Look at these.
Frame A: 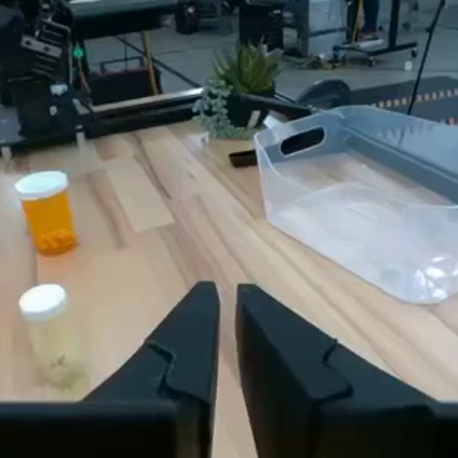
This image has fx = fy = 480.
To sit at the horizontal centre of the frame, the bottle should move right.
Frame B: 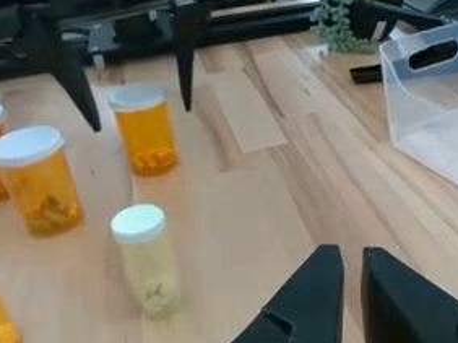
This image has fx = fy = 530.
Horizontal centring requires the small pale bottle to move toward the right.
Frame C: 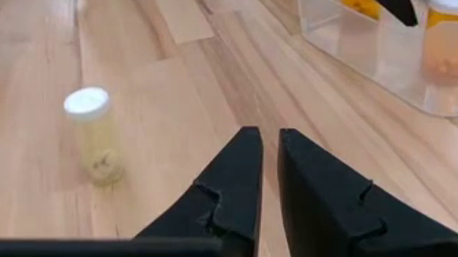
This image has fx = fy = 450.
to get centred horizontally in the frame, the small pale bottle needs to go right.
